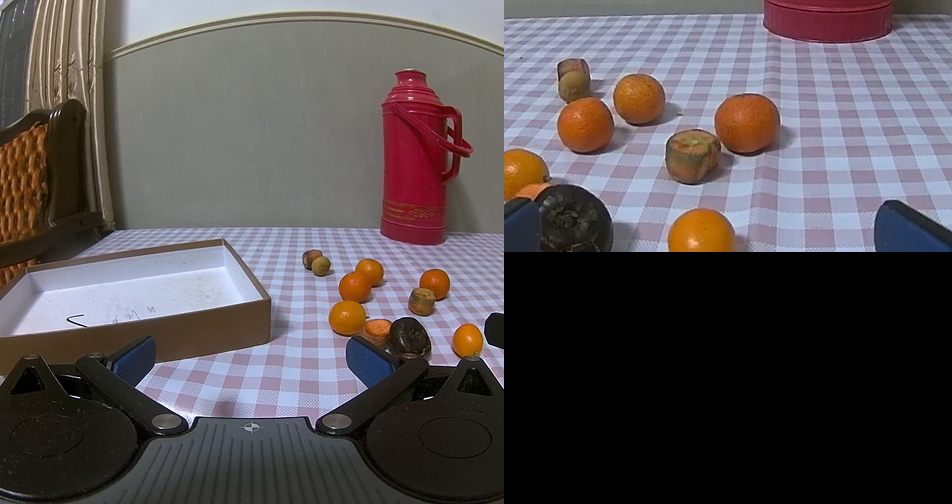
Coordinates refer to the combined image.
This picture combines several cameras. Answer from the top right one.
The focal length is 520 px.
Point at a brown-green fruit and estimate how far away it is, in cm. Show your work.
Pixel: (692, 156)
Opposite edges: (665, 156), (720, 156)
Span in pixels = 720 - 665 = 55 px
Actual span ≈ 3.2 cm
Depth = focal length × actual span / span in pixels = 520 × 3.2 / 55 = 30.3 cm
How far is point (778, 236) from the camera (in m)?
0.249
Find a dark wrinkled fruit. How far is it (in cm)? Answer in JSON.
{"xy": [573, 230], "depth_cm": 22.0}
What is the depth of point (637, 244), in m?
0.247
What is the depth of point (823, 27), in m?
0.528
